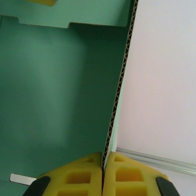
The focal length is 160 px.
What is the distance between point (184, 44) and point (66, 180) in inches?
20.53

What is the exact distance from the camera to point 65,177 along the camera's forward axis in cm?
6.7

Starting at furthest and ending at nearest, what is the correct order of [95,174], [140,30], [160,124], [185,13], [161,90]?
1. [160,124]
2. [161,90]
3. [140,30]
4. [185,13]
5. [95,174]

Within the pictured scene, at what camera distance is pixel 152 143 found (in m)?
0.682

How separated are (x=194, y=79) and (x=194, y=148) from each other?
289mm

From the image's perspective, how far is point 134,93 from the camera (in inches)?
23.72

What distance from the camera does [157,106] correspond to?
0.593 meters

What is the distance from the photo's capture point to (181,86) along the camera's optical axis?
1.726ft

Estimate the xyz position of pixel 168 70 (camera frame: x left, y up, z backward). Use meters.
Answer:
(-0.232, 0.090, -0.519)

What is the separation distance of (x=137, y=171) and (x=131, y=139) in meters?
0.677

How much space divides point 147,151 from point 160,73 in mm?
373

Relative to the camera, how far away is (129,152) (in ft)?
2.425

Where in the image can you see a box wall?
(120, 82)

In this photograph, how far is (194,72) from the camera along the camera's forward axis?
492mm

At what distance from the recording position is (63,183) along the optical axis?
6.0 centimetres

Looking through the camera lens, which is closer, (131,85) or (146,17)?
(146,17)

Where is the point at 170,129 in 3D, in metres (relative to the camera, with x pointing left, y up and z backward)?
(-0.284, -0.123, -0.616)

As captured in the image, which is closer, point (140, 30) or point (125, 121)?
point (140, 30)
